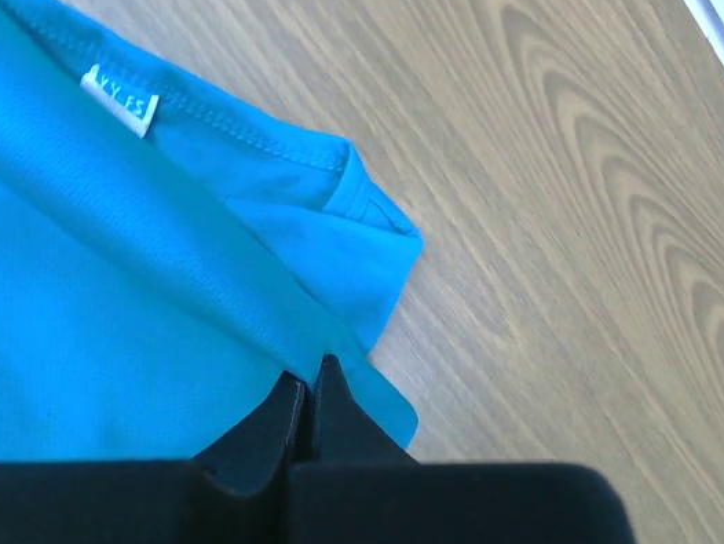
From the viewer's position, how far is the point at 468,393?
219 mm

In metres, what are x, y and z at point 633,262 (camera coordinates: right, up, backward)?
(0.112, 0.004, -0.227)

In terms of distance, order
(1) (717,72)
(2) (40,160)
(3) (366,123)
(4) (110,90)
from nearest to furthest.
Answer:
(2) (40,160) → (4) (110,90) → (3) (366,123) → (1) (717,72)

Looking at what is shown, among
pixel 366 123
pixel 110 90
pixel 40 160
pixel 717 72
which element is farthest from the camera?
pixel 717 72

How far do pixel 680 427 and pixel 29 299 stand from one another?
264 millimetres

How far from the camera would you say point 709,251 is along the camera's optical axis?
23.2 centimetres

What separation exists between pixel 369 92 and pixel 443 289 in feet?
0.26

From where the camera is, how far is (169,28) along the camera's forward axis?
193mm

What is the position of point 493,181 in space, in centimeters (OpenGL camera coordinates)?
(5.1, 3.5, -21.5)

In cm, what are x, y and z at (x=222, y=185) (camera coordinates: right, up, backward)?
(-4.9, 3.1, -19.0)

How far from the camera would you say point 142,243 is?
0.512 feet

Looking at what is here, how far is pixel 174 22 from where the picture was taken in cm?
19.3

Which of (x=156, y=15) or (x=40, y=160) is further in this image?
(x=156, y=15)

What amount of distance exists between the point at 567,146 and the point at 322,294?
114mm

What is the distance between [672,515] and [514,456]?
0.266 feet

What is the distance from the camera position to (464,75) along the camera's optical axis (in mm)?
211

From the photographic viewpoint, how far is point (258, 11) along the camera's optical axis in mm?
198

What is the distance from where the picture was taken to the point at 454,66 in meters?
0.21

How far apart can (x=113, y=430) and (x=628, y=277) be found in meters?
0.21

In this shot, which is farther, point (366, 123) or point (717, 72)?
point (717, 72)

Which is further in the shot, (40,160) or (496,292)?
(496,292)

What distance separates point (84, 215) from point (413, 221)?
0.12 m

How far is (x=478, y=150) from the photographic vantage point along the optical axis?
21.4cm
